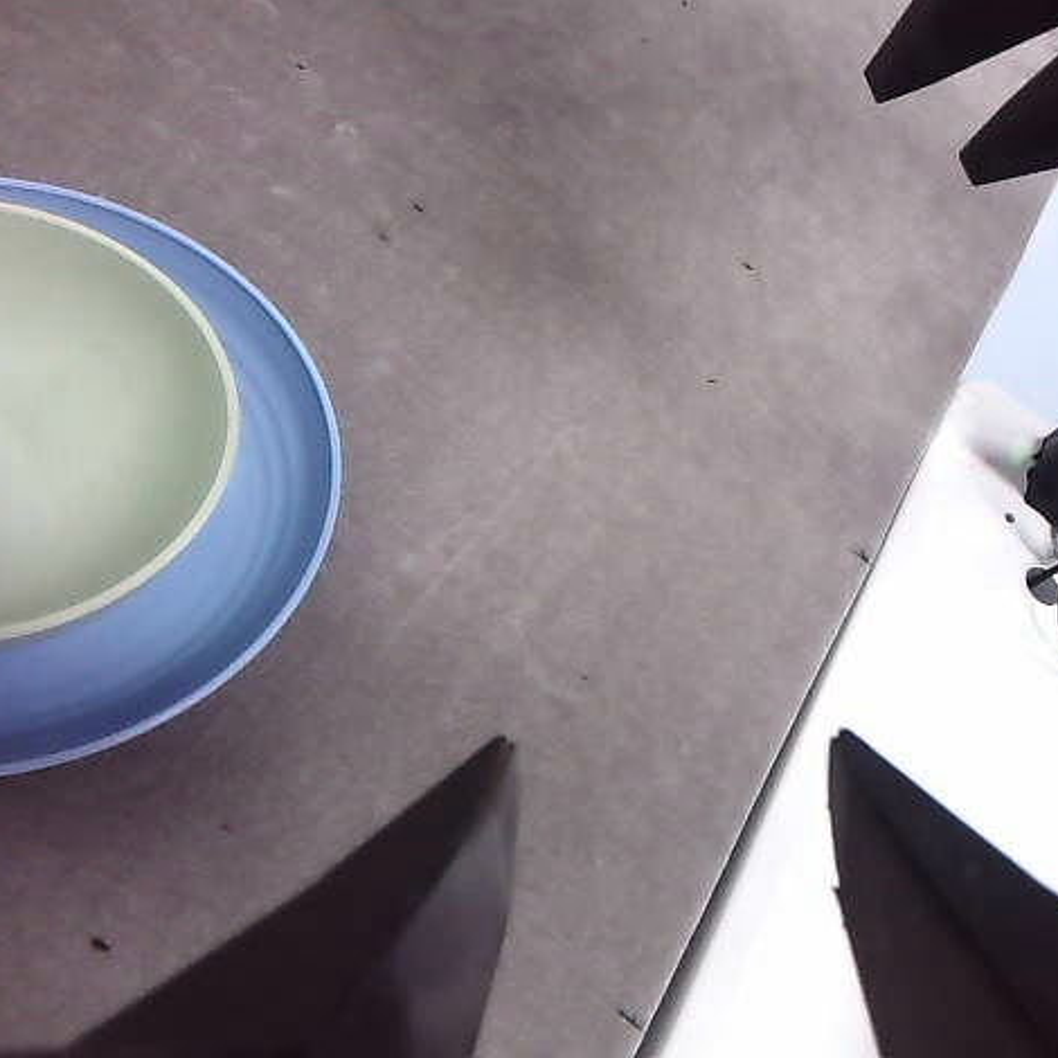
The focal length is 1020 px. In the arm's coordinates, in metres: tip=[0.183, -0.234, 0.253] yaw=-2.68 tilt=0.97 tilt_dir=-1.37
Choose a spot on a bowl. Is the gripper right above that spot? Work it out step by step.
Bowl: at (64, 419)
Where the gripper would land: (400, 1009)
Error right in the picture ≈ -0.126 m
Error up in the picture ≈ 0.148 m
Picture right, in the arm's axes = (cos(yaw), sin(yaw)) = (cos(-2.68), sin(-2.68)) = (-0.895, -0.445)
Picture up, in the arm's axes = (-sin(yaw), cos(yaw)) = (0.445, -0.895)
Move = error right * picture right + error up * picture up = -0.126 * (-0.895, -0.445) + 0.148 * (0.445, -0.895) = (0.179, -0.076) m
New position = tip + move = (0.183, -0.234) + (0.179, -0.076) = (0.362, -0.310) m
Length of the move = sqrt(0.179^2 + (-0.076)^2) = 0.194 m
Lined up (within 0.02 m)? 0.194 >= 0.02, so no
